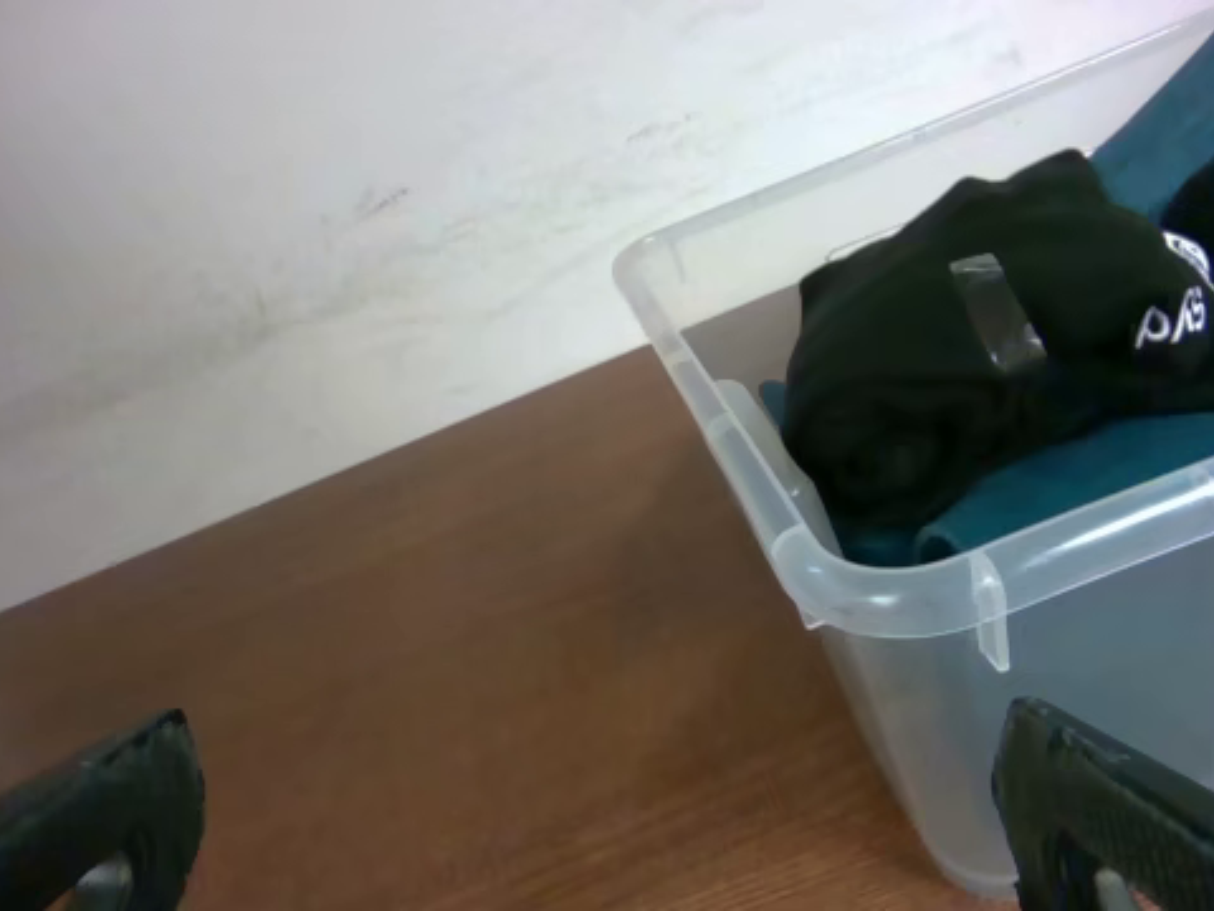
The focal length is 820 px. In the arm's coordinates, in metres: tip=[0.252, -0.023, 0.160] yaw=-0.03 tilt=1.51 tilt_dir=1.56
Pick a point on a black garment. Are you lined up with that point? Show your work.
Black garment: pixel (909, 418)
Spot straight below the gripper: below the picture
Offset right in the picture ≈ 0.072 m
Offset up in the picture ≈ 0.138 m
Picture right, in the arm's axes = (cos(yaw), sin(yaw)) = (cos(-0.03), sin(-0.03)) = (1.000, -0.030)
Picture up, in the arm's axes = (-sin(yaw), cos(yaw)) = (0.030, 1.000)
Move = offset right · picture right + offset up · picture up = 0.072 · (1.000, -0.030) + 0.138 · (0.030, 1.000) = (0.076, 0.136) m
Target = tip + move = (0.252, -0.023) + (0.076, 0.136) = (0.328, 0.113) m
Distance to move = √(0.076² + 0.136²) = 0.156 m
Lined up (within 0.02 m)? 0.156 ≥ 0.02, so no
